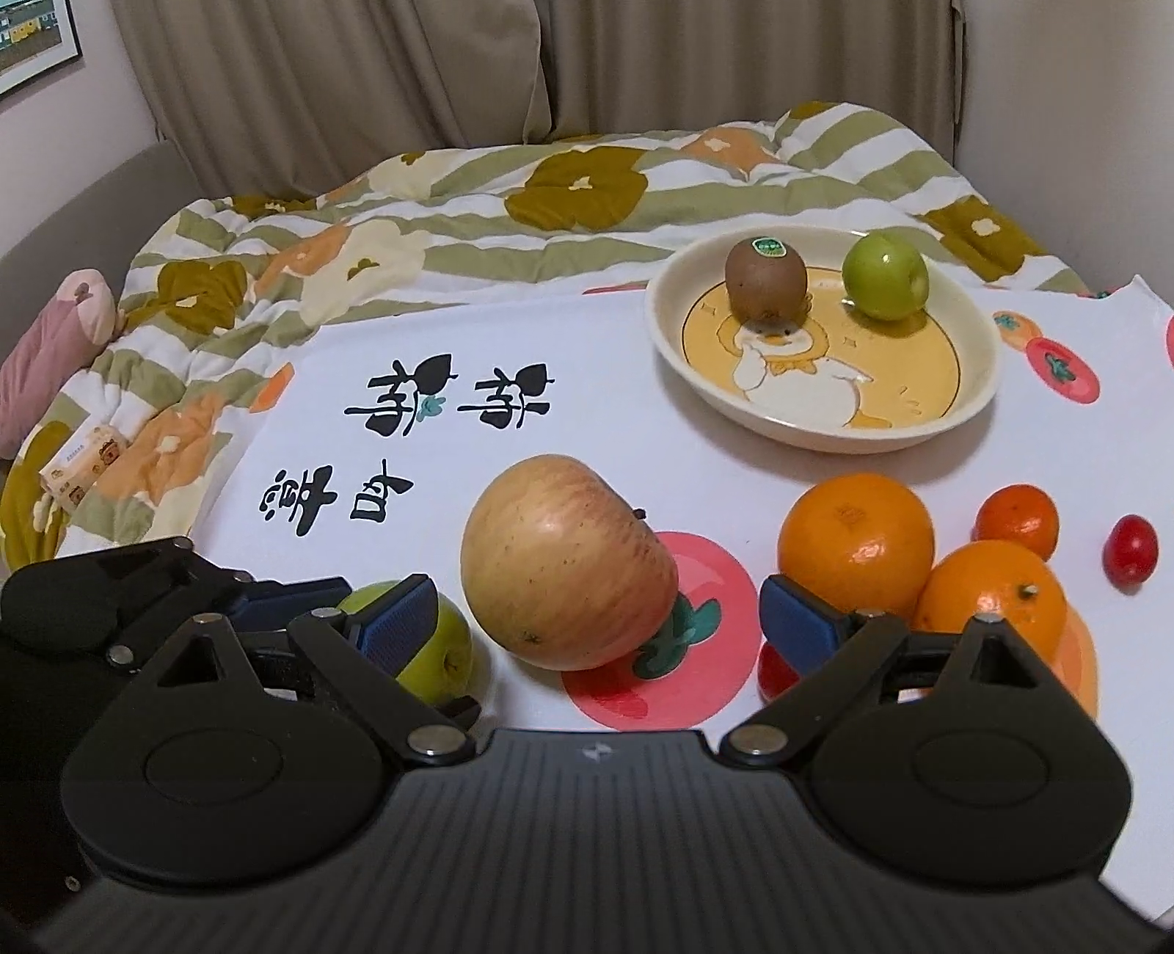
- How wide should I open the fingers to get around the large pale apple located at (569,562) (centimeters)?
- I'd put it at 6.9 cm.
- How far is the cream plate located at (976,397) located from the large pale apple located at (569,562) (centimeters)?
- Roughly 19.7 cm in a straight line.
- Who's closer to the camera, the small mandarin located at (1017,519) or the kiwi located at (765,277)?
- The small mandarin.
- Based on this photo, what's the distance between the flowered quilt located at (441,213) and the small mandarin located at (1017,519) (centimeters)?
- Approximately 97.1 cm.
